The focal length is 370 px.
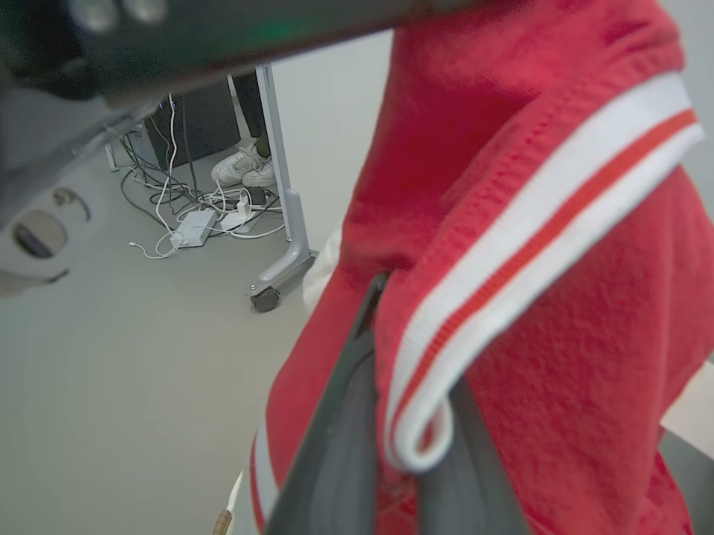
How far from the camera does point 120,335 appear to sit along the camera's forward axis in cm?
87.1

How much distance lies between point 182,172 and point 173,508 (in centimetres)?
147.0

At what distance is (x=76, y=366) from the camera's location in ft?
2.64

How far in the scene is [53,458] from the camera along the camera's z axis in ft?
2.08

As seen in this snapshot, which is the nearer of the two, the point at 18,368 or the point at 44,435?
the point at 44,435

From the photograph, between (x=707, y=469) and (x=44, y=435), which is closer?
(x=707, y=469)

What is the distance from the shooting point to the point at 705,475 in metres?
0.47

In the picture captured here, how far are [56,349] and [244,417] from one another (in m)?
0.51

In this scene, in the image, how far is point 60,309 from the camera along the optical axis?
975 millimetres

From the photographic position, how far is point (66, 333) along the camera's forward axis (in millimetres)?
896

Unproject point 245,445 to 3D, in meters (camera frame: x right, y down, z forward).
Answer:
(-0.182, 0.292, 0.614)

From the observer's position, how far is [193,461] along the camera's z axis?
23.76 inches

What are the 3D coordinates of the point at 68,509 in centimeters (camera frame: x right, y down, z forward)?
(-42.7, 35.9, 56.1)

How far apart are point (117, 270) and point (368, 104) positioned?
884 millimetres

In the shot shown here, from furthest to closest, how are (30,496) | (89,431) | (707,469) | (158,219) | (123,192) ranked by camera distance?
1. (123,192)
2. (158,219)
3. (89,431)
4. (30,496)
5. (707,469)

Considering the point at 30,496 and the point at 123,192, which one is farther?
the point at 123,192

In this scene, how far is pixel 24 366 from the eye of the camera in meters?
0.82

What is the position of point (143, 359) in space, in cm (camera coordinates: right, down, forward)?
(-44.5, 19.2, 80.4)

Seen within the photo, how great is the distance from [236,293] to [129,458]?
431mm

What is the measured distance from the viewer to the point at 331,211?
855 mm

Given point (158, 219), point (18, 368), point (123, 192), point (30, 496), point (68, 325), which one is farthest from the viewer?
point (123, 192)

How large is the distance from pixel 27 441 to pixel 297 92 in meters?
0.80

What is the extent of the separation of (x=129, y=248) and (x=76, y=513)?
830mm
